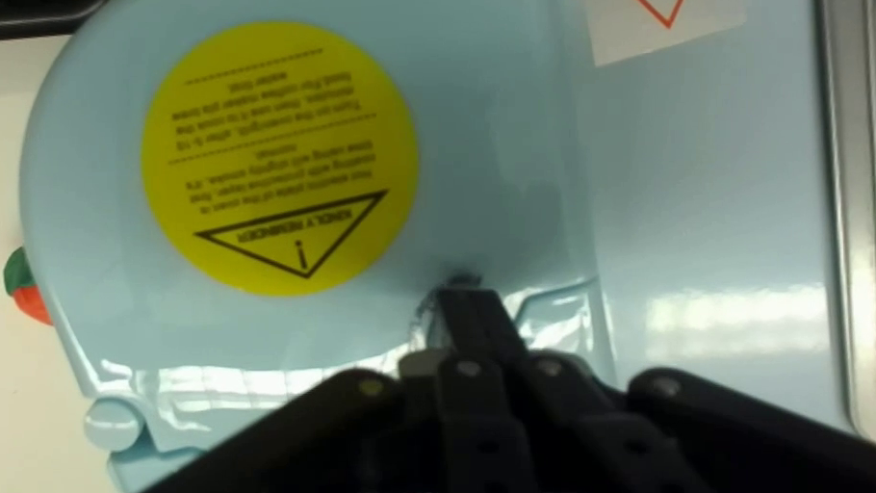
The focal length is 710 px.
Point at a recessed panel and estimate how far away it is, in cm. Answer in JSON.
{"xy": [562, 317], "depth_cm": 17.9}
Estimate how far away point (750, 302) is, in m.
0.182
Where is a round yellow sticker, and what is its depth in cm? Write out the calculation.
Position in the image: (282, 159)
Edges: (141, 159), (417, 159)
Span in pixels = 417 - 141 = 276 px
True span ≈ 6.4 cm
Distance = focal length · true span / span in pixels = 710 · 6.4 / 276 = 16.5 cm
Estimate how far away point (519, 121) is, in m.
0.164
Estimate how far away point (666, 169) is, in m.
0.171
